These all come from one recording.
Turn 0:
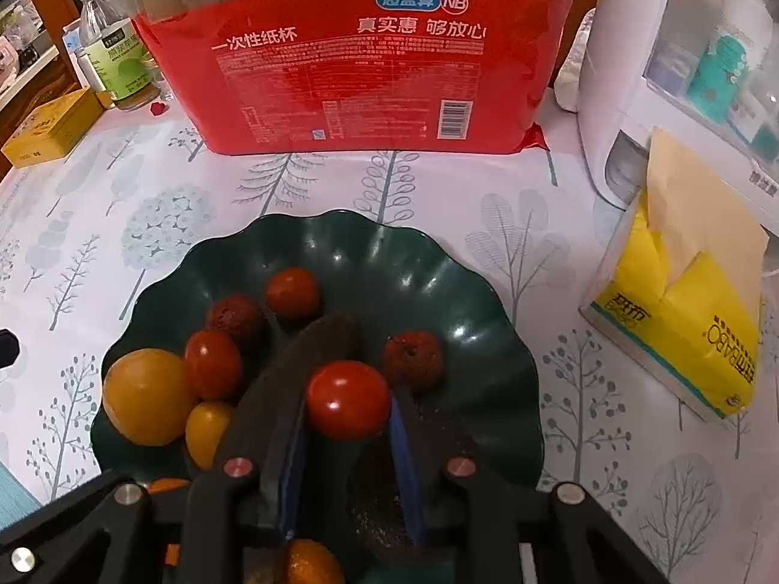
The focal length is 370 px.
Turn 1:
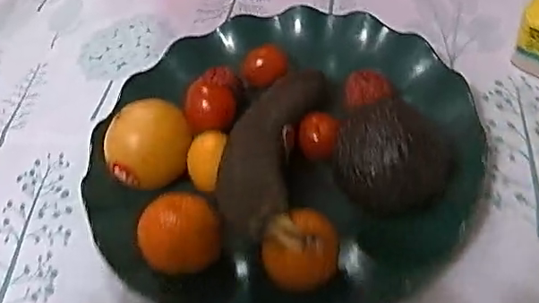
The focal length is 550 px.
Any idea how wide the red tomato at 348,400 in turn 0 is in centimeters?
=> 2.7 cm
